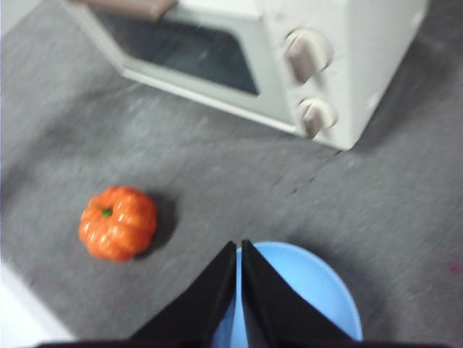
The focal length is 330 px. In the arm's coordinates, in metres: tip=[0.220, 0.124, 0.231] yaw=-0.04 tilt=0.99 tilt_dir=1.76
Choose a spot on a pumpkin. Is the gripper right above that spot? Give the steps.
Pumpkin: at (117, 222)
Spot straight below the gripper: (311, 331)
Error right in the image ≈ -0.179 m
Error up in the image ≈ 0.099 m
Image right, in the arm's axes = (cos(yaw), sin(yaw)) = (cos(-0.04), sin(-0.04)) = (0.999, -0.040)
Image up, in the arm's axes = (-sin(yaw), cos(yaw)) = (0.040, 0.999)
Move = error right × image right + error up × image up = -0.179 × (0.999, -0.040) + 0.099 × (0.040, 0.999) = (-0.175, 0.106) m
Target = tip + move = (0.220, 0.124) + (-0.175, 0.106) = (0.045, 0.230) m
Length of the move = √((-0.175)² + 0.106²) = 0.205 m
Lined up (within 0.02 m)? 0.205 ≥ 0.02, so no
